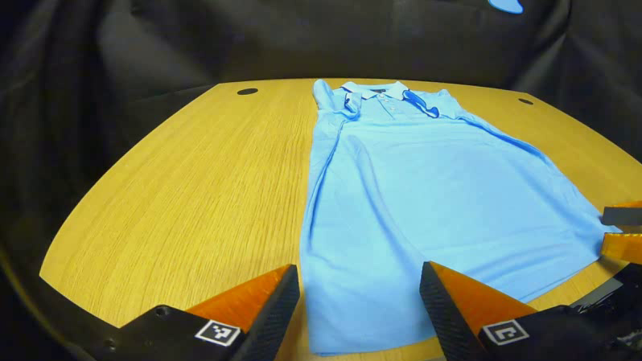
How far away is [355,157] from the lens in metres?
0.325

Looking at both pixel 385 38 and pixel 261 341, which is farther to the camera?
pixel 385 38

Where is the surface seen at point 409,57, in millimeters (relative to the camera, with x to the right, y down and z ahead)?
(242, -403, 629)

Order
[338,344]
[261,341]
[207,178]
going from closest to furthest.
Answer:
[261,341]
[338,344]
[207,178]

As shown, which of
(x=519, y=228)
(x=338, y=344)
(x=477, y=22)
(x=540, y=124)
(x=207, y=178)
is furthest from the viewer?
(x=477, y=22)

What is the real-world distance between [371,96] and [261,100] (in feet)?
0.793

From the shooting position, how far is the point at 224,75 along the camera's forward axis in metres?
0.669

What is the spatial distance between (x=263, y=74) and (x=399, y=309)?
28.43 inches

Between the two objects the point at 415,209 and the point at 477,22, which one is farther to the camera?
the point at 477,22

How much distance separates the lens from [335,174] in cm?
29.6

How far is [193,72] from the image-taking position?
25.30 inches

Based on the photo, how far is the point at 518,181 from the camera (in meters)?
0.257

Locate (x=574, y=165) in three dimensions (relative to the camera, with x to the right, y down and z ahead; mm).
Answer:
(426, -22, 276)

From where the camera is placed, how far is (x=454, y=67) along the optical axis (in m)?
0.636

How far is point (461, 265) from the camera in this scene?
7.04 inches

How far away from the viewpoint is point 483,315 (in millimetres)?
77

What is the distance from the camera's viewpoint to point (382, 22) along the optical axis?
56.0 centimetres

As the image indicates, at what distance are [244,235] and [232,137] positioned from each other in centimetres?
22.0

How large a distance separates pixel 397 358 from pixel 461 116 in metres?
0.448

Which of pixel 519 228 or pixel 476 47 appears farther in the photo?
pixel 476 47

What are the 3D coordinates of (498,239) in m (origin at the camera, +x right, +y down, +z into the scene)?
(0.162, 0.066, 0.193)

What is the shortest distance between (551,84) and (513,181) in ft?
2.618

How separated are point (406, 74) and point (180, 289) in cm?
76.7
